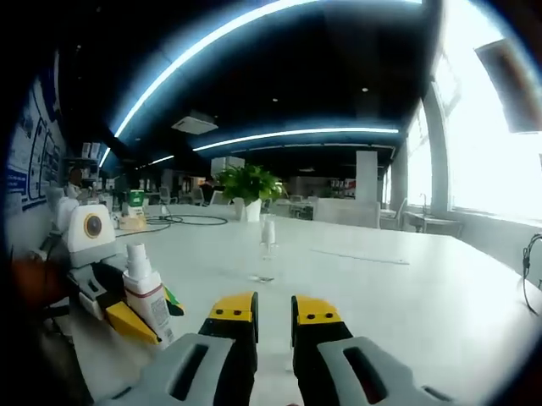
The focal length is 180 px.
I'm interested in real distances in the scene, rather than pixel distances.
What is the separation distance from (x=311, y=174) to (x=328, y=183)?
580 millimetres

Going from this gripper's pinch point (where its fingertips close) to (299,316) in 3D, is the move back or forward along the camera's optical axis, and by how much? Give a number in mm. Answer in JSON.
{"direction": "back", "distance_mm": 49}

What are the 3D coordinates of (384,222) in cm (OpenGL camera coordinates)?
(149.5, -19.3, -224.0)

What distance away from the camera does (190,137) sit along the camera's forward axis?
4.238 meters

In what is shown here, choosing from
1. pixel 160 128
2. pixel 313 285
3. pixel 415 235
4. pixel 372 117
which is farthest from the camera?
pixel 160 128

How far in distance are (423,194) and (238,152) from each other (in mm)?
5048

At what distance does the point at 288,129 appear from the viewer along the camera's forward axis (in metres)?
3.874

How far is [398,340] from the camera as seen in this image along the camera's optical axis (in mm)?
132

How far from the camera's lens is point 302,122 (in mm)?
3550

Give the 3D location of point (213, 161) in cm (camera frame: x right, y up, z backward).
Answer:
(-196.9, 143.7, -506.2)

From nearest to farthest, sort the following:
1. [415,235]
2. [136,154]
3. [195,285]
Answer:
[195,285]
[415,235]
[136,154]

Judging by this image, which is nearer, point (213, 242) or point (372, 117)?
point (213, 242)

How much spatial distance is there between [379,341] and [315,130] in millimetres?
4060

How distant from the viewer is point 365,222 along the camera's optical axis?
1.055 meters

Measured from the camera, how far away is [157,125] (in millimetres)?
3370

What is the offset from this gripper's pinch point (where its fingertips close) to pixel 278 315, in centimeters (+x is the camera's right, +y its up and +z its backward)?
(-1.2, -8.7, -7.9)

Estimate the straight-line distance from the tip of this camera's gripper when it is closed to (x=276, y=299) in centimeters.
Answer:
14.9

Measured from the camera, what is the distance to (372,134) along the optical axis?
3.762 meters

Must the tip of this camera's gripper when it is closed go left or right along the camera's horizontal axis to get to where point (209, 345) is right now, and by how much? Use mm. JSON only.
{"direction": "left", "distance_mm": 37}

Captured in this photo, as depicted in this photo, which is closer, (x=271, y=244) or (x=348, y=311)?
(x=348, y=311)

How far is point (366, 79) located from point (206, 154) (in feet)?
15.858

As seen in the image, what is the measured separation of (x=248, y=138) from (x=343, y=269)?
4.482m

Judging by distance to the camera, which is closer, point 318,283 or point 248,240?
point 318,283

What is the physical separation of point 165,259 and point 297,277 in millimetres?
295

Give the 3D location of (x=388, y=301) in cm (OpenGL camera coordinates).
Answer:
(17.8, -15.2, -22.4)

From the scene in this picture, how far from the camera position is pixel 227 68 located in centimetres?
197.6

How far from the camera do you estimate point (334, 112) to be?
3.006 metres
